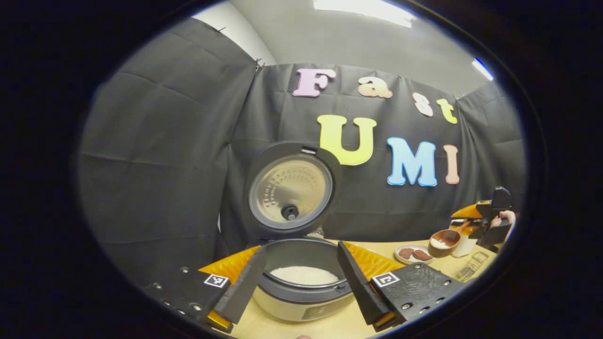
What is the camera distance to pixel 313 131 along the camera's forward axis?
0.88 meters

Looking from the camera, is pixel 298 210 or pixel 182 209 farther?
pixel 182 209

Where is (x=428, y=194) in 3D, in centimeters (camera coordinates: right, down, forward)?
(83.1, 15.9, 72.6)

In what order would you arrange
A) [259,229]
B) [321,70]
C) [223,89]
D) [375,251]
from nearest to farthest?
[259,229] → [375,251] → [223,89] → [321,70]

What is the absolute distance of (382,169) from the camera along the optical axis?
80.2 centimetres

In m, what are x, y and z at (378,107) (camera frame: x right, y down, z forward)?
(0.522, -0.512, 0.841)

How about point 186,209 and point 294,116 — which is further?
point 294,116

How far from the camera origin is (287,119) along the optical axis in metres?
0.90

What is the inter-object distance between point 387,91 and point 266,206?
117.5 centimetres

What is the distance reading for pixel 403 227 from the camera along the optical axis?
736 mm

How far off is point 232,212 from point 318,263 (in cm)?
64.5

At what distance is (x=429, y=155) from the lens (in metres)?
0.74

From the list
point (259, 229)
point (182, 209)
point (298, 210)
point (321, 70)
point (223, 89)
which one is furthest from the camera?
point (321, 70)

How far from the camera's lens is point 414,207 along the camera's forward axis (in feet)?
2.41

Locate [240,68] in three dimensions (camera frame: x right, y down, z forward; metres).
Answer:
(-0.488, -0.930, 0.819)

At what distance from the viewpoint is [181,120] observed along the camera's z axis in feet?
1.65

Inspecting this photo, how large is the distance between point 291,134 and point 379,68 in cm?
120.9

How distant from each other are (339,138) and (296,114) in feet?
1.09

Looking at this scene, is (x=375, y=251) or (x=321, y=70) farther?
(x=321, y=70)

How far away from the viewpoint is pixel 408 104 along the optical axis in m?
0.78

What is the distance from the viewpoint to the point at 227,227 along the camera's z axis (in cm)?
80.3

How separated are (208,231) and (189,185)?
30.1cm

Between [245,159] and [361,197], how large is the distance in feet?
2.37
